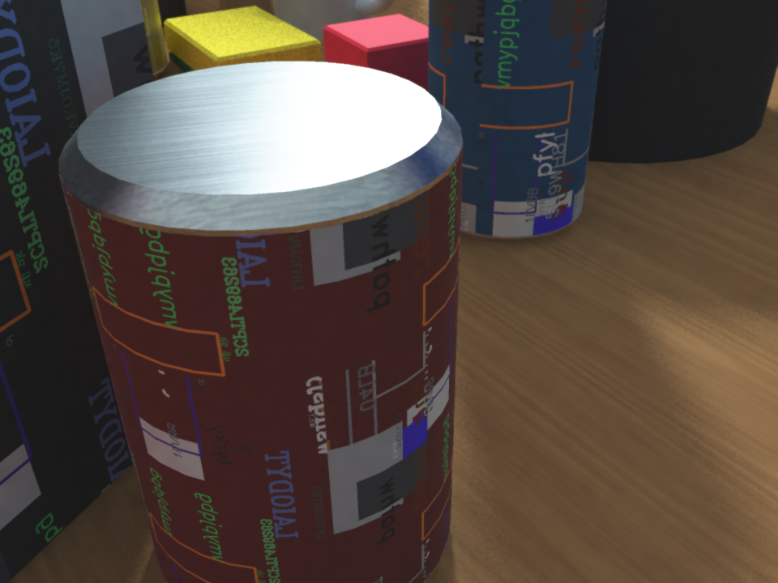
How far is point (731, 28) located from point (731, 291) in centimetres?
13.6

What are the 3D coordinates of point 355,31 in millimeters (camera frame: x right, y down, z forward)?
(-15, -116, 367)

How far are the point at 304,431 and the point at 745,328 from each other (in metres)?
0.192

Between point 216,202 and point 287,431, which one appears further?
point 287,431

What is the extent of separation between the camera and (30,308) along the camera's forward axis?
18.4 cm

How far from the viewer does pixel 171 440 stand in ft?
0.502

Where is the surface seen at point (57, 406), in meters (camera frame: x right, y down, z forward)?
(-0.080, 0.028, 0.199)

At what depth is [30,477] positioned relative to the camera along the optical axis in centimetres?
19.6

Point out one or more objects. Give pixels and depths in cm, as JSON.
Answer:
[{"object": "sponge", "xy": [236, 40], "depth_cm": 49.1}]

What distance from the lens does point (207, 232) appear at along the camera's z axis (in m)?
0.124

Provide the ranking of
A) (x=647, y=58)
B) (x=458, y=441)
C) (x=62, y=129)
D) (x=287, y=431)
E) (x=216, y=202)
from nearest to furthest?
(x=216, y=202) < (x=287, y=431) < (x=62, y=129) < (x=458, y=441) < (x=647, y=58)

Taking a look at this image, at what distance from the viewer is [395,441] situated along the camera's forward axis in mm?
159

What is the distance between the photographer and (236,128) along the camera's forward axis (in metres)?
0.148

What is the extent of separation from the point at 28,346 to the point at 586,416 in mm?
154

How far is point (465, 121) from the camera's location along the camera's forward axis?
1.012ft

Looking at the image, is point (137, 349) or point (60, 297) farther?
point (60, 297)

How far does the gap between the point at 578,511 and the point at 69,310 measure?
137 millimetres

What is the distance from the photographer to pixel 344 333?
138mm
